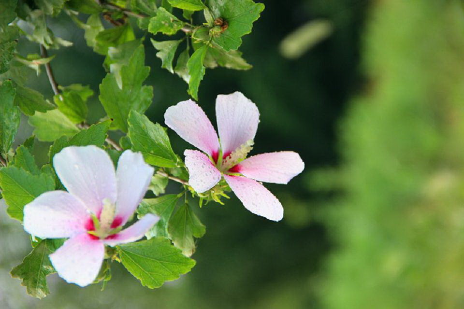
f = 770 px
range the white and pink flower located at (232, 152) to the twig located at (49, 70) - 198 millimeters
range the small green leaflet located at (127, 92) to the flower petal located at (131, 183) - 138 millimeters
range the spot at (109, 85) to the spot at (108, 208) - 143 millimeters
